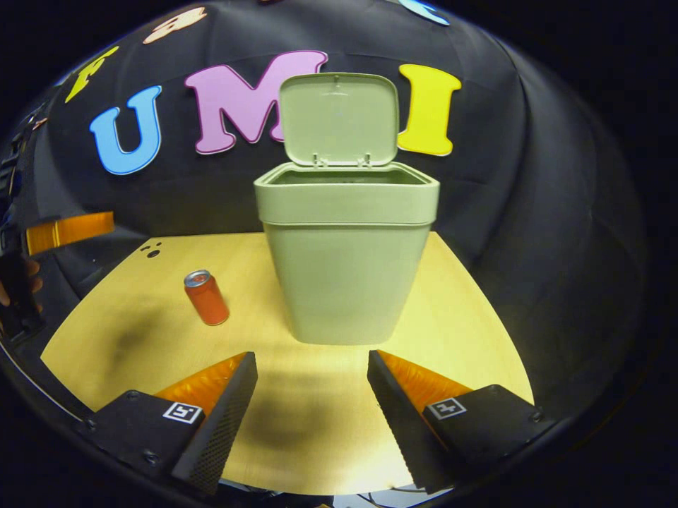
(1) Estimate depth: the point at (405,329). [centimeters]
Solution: 38.9
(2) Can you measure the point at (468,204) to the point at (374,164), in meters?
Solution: 0.421
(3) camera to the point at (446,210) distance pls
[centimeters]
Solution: 62.7
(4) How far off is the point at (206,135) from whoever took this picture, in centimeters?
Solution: 42.6
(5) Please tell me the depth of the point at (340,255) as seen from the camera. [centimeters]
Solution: 24.6
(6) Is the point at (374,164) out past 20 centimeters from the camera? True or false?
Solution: True.
